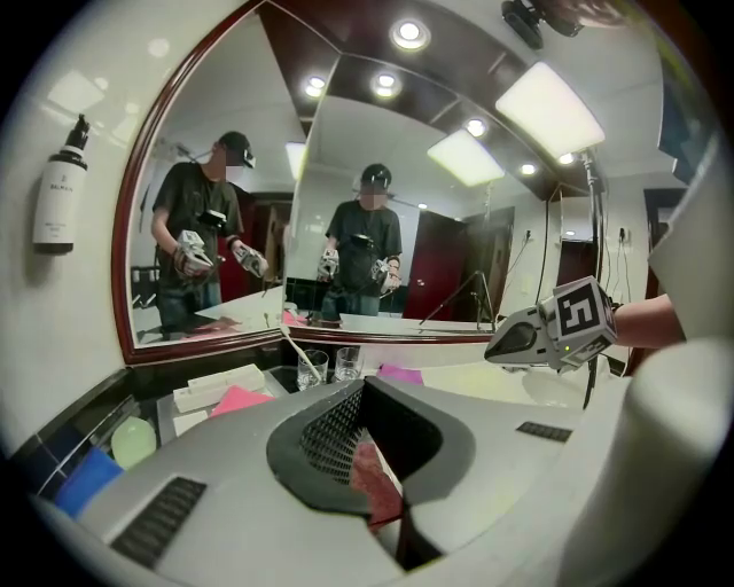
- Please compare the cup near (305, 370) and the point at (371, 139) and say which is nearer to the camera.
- The cup near (305, 370)
